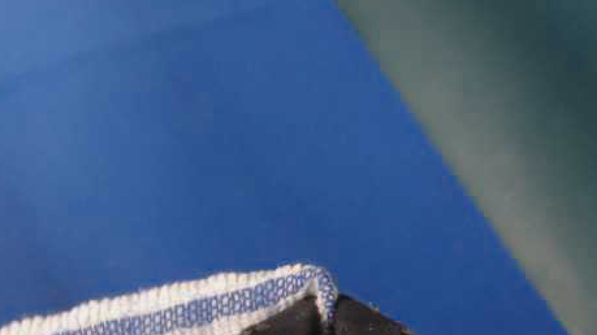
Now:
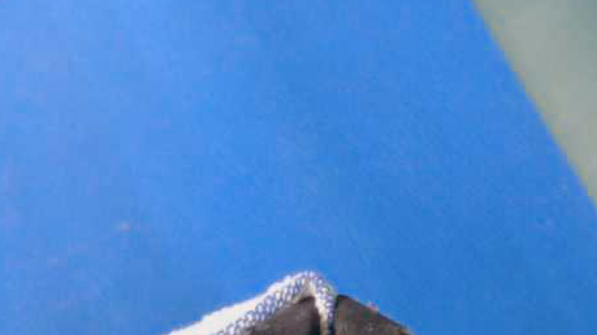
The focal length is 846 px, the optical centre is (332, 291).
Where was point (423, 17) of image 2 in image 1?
[346, 88]
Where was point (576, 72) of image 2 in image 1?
[470, 121]
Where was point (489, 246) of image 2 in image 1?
[407, 264]
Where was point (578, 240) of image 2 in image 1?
[480, 256]
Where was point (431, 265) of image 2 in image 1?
[358, 282]
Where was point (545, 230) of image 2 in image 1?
[453, 249]
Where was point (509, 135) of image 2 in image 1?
[420, 176]
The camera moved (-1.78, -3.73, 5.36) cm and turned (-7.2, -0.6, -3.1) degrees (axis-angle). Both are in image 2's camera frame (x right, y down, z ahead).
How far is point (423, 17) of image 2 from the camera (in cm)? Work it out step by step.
Same point in image 1: (346, 88)
Lens distortion: small
With the camera's turn undone = (346, 88) rotated by (7.2, 0.6, 3.1) degrees = (370, -27)
Disparity in x = 370 - 423 = -53 px
Pixels from centre = 370 - 332 = 38 px
Depth = (focal length × move right - pixels from centre × move ahead) / disparity = (846 × (-1.78) - 38 × 5.36) / (-53) = (-1505.88 - 203.68) / (-53) = -1709.56 / (-53) = 32.3 cm
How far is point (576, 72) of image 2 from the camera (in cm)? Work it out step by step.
Same point in image 1: (470, 121)
Lens distortion: small
With the camera's turn undone = (470, 121) rotated by (7.2, 0.6, 3.1) degrees = (496, 15)
Disparity in x = 496 - 576 = -80 px
Pixels from centre = 496 - 332 = 164 px
Depth = (focal length × move right - pixels from centre × move ahead) / disparity = (846 × (-1.78) - 164 × 5.36) / (-80) = (-1505.88 - 879.04) / (-80) = -2384.92 / (-80) = 29.8 cm
